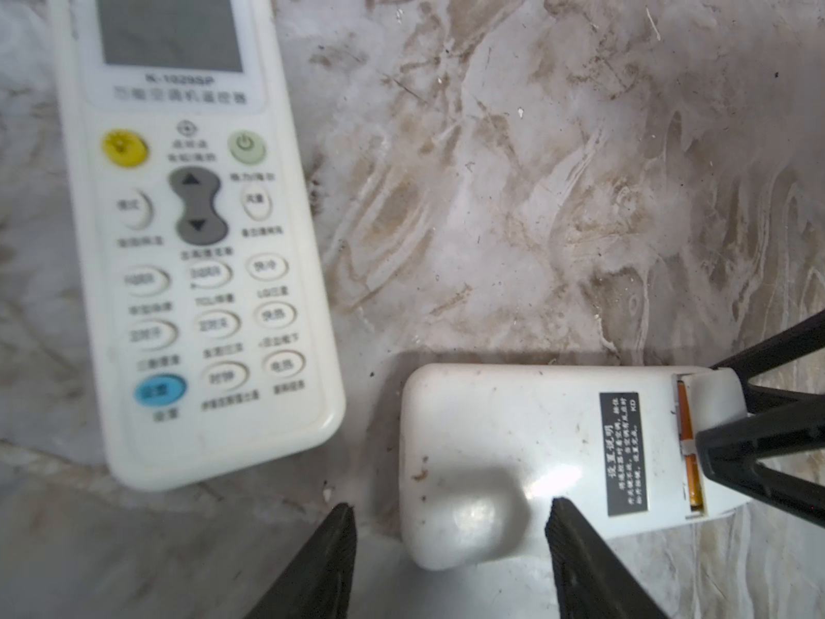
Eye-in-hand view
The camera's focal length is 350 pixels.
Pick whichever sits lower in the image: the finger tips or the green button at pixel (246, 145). In the image, the finger tips appear lower than the green button at pixel (246, 145).
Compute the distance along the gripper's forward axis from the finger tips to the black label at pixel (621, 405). 3.5cm ahead.
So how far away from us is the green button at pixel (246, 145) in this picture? Close to 8.8cm.
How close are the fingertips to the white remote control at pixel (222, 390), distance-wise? I estimate 6.5cm.
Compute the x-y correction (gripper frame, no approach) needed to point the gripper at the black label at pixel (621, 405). Jog 6.1cm right and 1.0cm up.
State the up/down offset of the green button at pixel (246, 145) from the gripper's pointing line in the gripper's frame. 8.6cm up in the tool frame.
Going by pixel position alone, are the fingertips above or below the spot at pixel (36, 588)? The fingertips appear above the spot at pixel (36, 588) in the photo.
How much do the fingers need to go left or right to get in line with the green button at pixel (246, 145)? Close to 5.1cm left.
